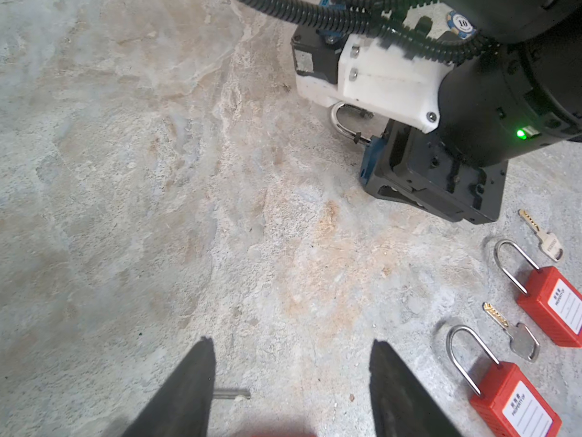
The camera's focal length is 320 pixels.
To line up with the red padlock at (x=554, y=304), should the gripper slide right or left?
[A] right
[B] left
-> [A]
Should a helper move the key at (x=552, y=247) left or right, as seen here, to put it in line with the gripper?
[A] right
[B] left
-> [B]
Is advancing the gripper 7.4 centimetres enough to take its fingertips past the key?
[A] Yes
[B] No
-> [B]
